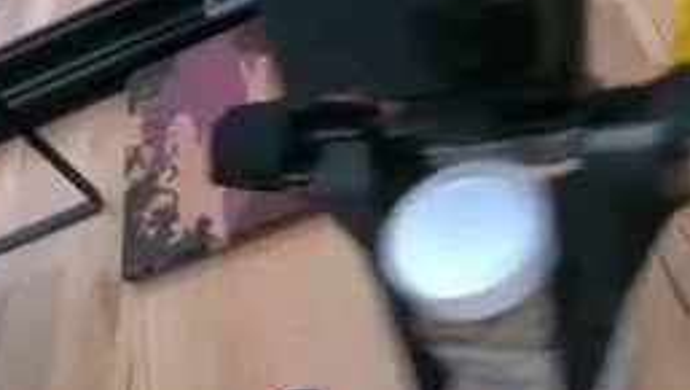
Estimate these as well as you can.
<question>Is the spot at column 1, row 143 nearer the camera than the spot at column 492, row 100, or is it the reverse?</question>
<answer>spot at column 492, row 100</answer>
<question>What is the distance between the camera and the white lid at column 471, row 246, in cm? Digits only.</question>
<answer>23</answer>
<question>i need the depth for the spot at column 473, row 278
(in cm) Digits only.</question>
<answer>23</answer>
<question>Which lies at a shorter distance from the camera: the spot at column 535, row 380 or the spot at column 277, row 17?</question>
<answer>spot at column 277, row 17</answer>
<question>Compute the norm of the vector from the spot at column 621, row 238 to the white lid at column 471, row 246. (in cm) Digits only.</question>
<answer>4</answer>
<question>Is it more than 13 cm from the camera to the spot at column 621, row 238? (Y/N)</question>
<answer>Y</answer>
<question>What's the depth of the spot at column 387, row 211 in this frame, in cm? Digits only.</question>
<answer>26</answer>
